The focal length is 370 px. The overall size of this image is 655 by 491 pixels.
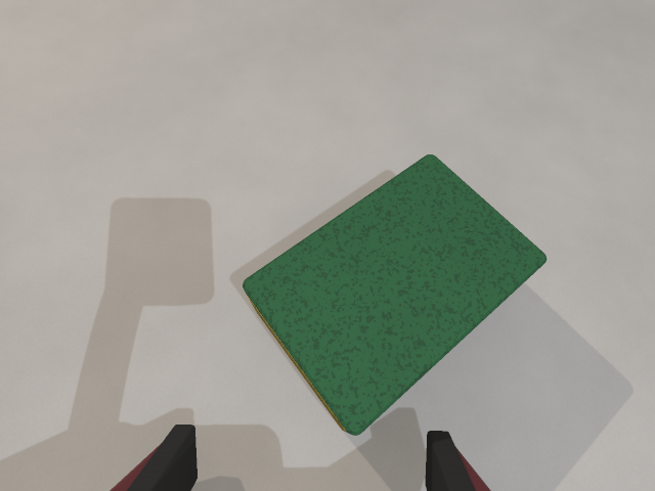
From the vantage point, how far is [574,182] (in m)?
0.182

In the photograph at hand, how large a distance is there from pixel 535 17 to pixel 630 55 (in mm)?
61

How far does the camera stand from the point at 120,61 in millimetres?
208

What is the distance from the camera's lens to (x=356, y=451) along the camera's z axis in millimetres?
130

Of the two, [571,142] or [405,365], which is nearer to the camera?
[405,365]

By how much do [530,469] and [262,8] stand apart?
0.276 m

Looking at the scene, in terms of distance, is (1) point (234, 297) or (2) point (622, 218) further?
(2) point (622, 218)

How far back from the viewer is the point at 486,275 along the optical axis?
0.125 metres

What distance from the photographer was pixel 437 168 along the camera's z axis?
0.143 m

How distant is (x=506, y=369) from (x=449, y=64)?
0.171 meters

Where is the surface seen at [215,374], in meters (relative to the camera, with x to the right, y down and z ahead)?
(-0.043, 0.049, 0.139)

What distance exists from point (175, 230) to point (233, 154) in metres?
0.048

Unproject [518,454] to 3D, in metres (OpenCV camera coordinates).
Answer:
(0.068, 0.075, 0.131)

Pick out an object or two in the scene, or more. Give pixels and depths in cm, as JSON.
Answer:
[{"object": "sponge", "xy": [390, 288], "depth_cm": 12.2}]

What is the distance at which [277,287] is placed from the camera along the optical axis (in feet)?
0.395

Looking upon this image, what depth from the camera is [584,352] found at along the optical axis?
14.7 centimetres

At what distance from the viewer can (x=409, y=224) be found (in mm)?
132

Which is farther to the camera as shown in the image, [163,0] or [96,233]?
[163,0]
